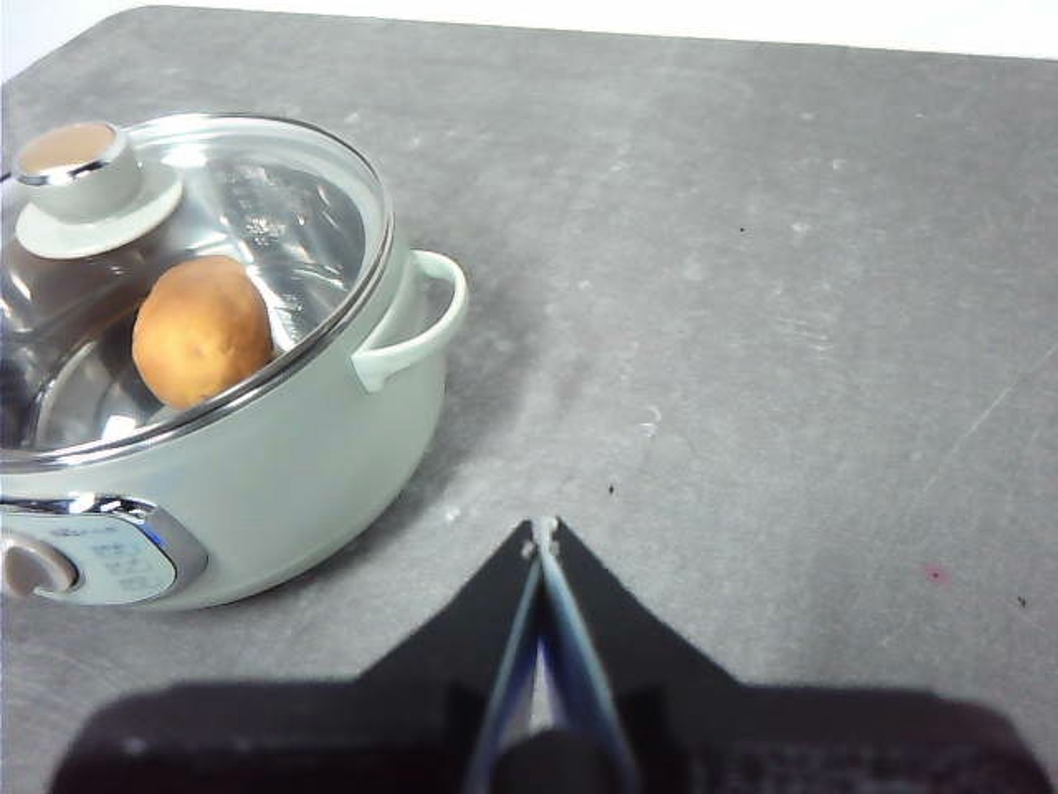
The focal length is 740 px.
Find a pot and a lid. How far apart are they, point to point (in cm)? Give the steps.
Pot: at (141, 503), depth ≈ 28.8 cm
Lid: at (270, 194), depth ≈ 41.2 cm
Offset in the image plane ≈ 15.3 cm
Depth offset = 41.2 − 28.8 = 12.4 cm
Distance = √(offset in the image plane² + depth offset²) = √(15.3² + 12.4²) = 19.7 cm
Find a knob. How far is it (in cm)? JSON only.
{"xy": [30, 566], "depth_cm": 29.5}
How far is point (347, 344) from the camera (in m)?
0.31
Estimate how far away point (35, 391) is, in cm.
39.8
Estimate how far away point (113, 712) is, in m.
0.06
